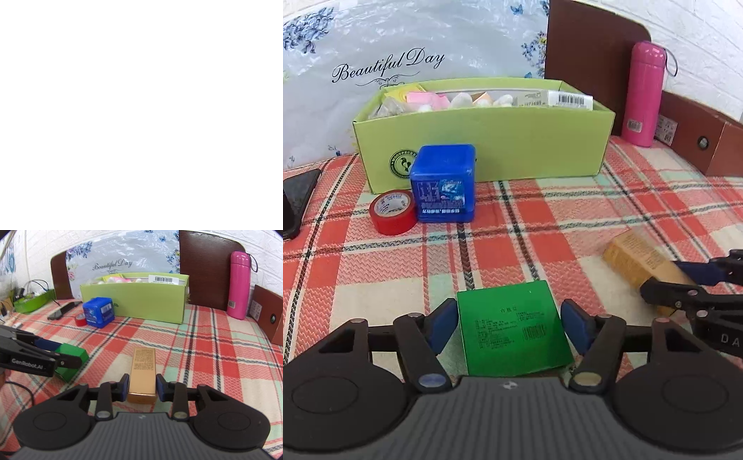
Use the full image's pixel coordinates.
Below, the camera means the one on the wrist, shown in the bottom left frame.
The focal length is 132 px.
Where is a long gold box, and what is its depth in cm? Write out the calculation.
Position in the image: (143, 371)
Edge pixels: (129, 374), (155, 376)
Size in the image = sqrt((155 - 129)**2 + (376 - 374)**2) = 26 px
Real size ~ 2.7 cm
Distance from the camera = focal length * real size / size in the image = 132 * 2.7 / 26 = 13.7 cm
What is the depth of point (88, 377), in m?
0.180
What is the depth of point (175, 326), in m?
0.284
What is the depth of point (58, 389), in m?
0.159
